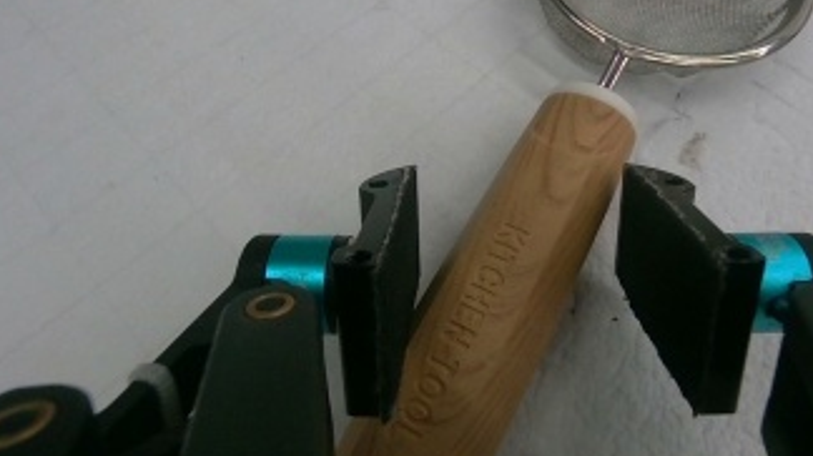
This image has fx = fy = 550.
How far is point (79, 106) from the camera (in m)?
0.13
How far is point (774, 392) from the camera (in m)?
0.07
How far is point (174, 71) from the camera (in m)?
0.14
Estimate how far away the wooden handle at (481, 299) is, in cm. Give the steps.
Actual span: about 2.2 cm
Edge pixels: (438, 278), (550, 334)
Apparent span = sqrt((550 - 438)^2 + (334 - 278)^2) = 125 px
Distance = focal length * actual span / apparent span = 550 * 2.2 / 125 = 9.7 cm
